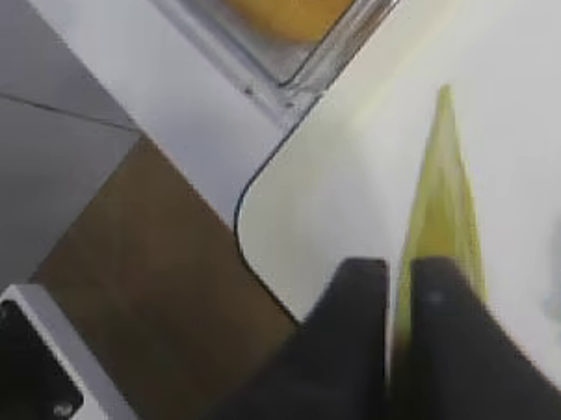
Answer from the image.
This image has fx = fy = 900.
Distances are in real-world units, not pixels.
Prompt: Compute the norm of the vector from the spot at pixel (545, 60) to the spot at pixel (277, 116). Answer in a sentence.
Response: The straight-line distance between the spot at pixel (545, 60) and the spot at pixel (277, 116) is 0.130 meters.

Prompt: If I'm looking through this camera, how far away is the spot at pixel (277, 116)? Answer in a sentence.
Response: In camera coordinates, the spot at pixel (277, 116) has a depth of 0.429 meters.

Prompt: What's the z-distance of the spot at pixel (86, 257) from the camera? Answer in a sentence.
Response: From the viewpoint of this photo, the spot at pixel (86, 257) is 1.615 meters away.

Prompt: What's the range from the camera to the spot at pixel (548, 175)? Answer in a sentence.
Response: The estimated depth of the spot at pixel (548, 175) from the camera is 0.356 meters.

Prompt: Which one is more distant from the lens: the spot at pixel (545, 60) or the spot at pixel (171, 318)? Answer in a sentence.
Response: Of the spot at pixel (545, 60) and the spot at pixel (171, 318), the more distant from the viewpoint is the spot at pixel (171, 318).

